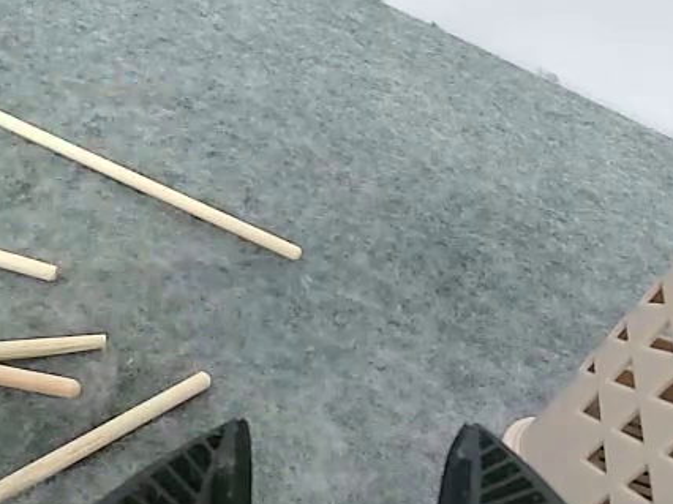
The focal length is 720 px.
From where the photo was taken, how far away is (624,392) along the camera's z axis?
17.3cm

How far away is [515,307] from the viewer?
249mm

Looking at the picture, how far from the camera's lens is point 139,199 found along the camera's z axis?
0.769 feet

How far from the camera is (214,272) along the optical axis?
0.224 meters

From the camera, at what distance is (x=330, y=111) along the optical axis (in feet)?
0.939

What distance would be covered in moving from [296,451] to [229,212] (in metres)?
0.086

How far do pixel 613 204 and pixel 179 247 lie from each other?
0.575 ft

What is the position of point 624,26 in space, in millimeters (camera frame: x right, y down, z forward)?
(123, -97, 326)

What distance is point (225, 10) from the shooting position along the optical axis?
30.9 cm

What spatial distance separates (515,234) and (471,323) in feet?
0.159

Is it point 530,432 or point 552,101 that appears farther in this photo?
point 552,101

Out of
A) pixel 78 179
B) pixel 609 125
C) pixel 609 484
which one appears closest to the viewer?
pixel 609 484

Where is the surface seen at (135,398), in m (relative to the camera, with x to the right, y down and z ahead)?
(-0.055, 0.040, 0.192)

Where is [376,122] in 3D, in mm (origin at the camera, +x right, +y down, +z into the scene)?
(16, -51, 290)

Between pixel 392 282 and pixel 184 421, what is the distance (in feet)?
0.282

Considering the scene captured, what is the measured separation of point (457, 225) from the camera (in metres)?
0.266

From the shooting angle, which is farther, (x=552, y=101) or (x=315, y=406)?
(x=552, y=101)

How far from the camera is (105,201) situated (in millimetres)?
230

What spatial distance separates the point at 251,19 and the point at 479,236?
0.444 feet

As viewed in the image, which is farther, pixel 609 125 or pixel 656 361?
pixel 609 125

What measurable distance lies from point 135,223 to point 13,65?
0.084 metres

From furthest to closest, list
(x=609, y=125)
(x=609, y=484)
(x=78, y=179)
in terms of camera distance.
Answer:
(x=609, y=125)
(x=78, y=179)
(x=609, y=484)

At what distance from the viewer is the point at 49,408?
0.185 meters
